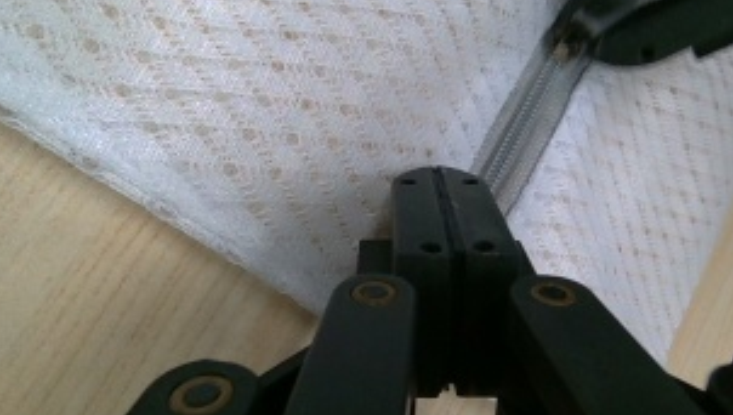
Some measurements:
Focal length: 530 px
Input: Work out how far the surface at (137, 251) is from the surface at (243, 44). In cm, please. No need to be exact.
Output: 4
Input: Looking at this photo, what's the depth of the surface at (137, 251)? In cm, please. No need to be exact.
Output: 9
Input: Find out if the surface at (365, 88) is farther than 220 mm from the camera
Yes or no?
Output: no
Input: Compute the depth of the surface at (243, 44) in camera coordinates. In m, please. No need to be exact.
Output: 0.10
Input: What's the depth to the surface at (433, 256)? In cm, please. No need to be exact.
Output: 7
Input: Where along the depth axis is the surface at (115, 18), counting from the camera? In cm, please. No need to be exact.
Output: 9
